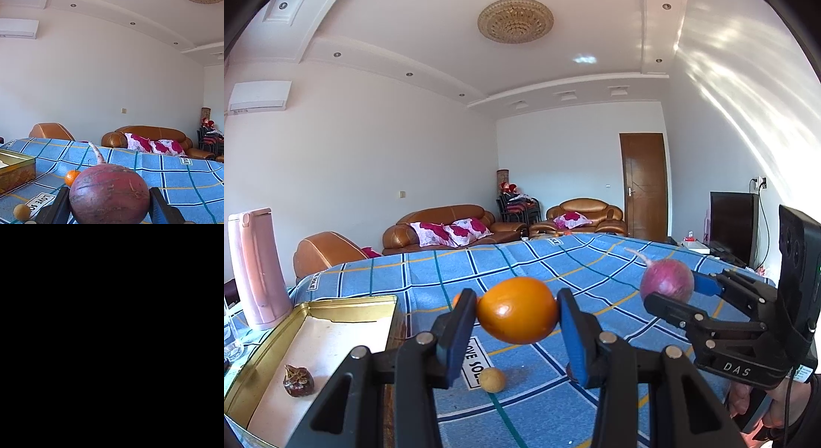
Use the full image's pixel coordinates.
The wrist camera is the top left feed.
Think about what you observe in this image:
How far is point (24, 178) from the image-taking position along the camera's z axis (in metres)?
0.34

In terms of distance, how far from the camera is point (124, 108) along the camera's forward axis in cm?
323.5

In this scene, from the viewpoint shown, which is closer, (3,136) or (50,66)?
(3,136)

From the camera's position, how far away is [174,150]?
2.86 meters

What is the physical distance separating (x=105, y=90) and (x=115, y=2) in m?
1.59

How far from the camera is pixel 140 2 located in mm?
2496

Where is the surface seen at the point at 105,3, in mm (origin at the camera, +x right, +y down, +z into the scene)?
(-102, -1865, 2577)

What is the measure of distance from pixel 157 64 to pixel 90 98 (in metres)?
1.71

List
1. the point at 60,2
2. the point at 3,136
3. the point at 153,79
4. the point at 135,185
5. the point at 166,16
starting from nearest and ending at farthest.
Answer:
the point at 135,185
the point at 3,136
the point at 60,2
the point at 166,16
the point at 153,79

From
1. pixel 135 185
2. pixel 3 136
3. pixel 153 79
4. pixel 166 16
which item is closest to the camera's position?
pixel 135 185

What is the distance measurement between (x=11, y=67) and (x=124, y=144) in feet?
7.05

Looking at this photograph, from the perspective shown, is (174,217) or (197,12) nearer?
(174,217)

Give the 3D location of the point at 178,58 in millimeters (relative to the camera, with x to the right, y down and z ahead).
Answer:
(1610, -1374, 3974)

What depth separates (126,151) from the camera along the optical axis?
21.05 inches

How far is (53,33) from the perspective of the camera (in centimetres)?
263.4

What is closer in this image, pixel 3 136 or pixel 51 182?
pixel 51 182

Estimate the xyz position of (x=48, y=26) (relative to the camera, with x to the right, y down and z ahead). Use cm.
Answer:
(-103.2, -148.3, 258.4)

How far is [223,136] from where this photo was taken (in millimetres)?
3487

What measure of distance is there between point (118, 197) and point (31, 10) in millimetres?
3254

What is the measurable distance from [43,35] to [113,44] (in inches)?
50.28

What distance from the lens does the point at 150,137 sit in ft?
10.13

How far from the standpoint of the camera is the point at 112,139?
277.6 cm

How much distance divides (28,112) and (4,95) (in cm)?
46.7
